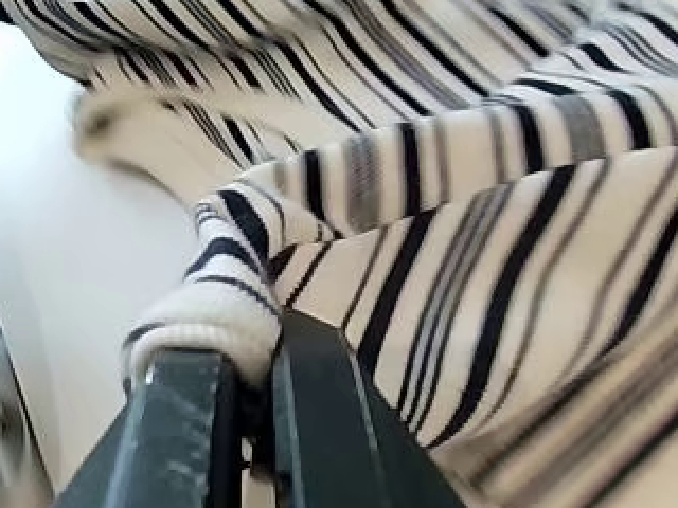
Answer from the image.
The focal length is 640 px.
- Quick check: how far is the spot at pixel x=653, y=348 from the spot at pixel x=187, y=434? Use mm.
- 144 millimeters
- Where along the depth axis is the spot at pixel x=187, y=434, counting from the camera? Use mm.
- 62 millimeters
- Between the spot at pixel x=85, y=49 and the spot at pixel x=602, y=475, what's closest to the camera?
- the spot at pixel x=602, y=475
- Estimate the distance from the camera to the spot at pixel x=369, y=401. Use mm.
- 69 millimeters
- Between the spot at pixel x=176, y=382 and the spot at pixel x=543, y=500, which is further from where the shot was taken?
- the spot at pixel x=543, y=500
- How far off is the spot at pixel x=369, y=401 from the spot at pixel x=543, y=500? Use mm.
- 108 millimeters
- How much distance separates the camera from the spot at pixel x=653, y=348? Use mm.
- 172 millimeters
